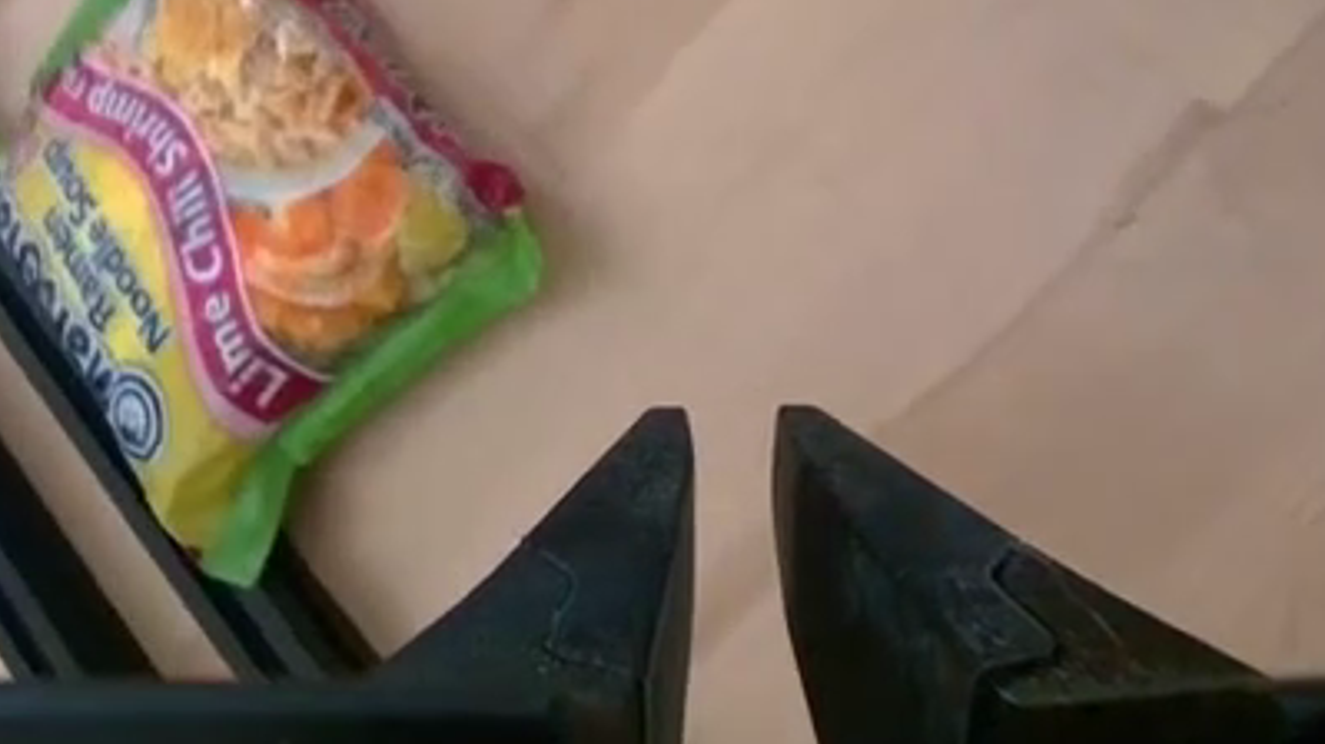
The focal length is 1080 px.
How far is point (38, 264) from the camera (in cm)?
25.4
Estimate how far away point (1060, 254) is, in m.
0.206
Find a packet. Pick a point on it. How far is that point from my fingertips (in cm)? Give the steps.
Where the fingertips would meet: at (736, 472), depth ≈ 11.0 cm
Packet: at (270, 240), depth ≈ 22.6 cm
Forward = object depth − fingertip depth = 22.6 − 11.0 = 11.6 cm
Right of the fingertips ≈ -8.7 cm
Down from the fingertips ≈ -2.8 cm
Total distance = √(forward² + right² + down²) = √(11.6² + (-8.7)² + (-2.8)²) = 14.8 cm
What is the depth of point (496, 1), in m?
0.257
